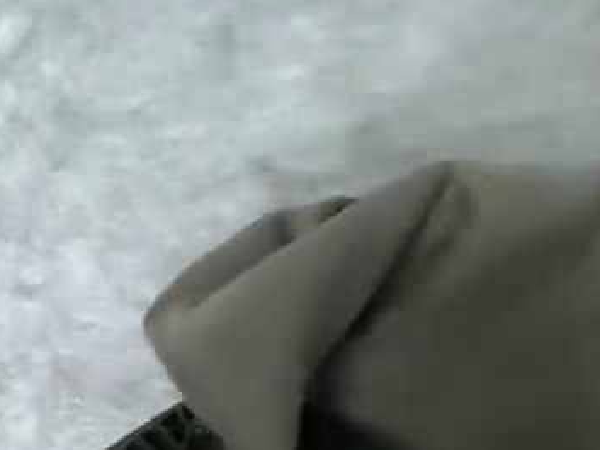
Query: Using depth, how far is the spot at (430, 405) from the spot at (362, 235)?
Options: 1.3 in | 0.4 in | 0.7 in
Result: 1.3 in
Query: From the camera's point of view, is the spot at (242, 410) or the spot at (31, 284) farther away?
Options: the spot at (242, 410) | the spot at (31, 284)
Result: the spot at (31, 284)
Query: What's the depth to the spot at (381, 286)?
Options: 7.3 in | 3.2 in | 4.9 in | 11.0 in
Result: 4.9 in
